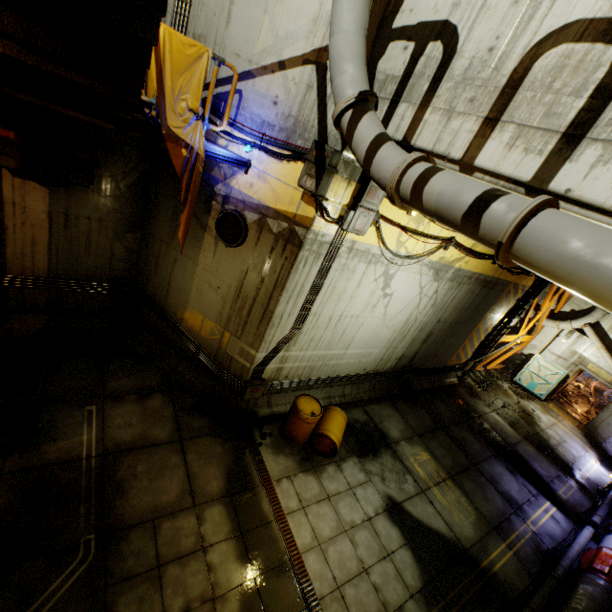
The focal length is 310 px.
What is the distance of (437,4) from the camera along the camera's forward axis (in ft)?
13.0

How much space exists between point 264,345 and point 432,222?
5.18m

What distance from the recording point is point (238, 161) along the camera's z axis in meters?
6.06

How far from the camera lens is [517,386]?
17281 mm

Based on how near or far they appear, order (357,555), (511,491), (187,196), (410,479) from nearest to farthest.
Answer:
(187,196)
(357,555)
(410,479)
(511,491)

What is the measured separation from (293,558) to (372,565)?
5.93 feet

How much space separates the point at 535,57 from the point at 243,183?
4.92 m

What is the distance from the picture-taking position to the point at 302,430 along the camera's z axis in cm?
786

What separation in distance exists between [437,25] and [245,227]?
4.45 m

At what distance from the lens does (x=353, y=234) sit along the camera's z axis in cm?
671

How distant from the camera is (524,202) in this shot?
261 centimetres

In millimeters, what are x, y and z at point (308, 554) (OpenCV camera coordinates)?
(48, 5005, 6172)

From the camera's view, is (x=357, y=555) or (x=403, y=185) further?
(x=357, y=555)

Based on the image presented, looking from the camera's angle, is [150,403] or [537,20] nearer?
[537,20]

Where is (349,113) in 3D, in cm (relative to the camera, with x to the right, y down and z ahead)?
(57, -254, 404)

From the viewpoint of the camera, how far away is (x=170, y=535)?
5543mm

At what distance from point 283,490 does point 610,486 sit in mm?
14305

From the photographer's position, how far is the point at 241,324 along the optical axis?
295 inches

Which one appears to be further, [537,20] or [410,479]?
[410,479]

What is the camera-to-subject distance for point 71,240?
24.1 ft

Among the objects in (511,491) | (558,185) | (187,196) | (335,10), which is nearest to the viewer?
(558,185)

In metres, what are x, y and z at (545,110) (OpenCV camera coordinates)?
(2.29, -1.87, 2.93)

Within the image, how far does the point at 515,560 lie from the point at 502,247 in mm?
9629
